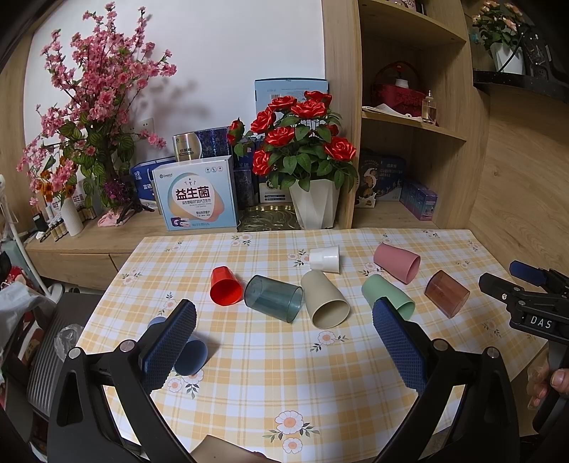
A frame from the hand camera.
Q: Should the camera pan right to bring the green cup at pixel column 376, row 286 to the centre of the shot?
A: Yes
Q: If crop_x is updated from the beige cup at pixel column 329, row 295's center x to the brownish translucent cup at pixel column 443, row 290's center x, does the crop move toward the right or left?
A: Right
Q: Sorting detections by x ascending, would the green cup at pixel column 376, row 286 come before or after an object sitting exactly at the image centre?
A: After
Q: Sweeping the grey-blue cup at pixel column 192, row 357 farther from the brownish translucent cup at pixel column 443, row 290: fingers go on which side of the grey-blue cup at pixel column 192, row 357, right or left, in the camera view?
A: Right
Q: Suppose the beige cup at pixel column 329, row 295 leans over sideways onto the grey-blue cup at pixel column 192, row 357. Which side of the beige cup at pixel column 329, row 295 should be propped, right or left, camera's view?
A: Left
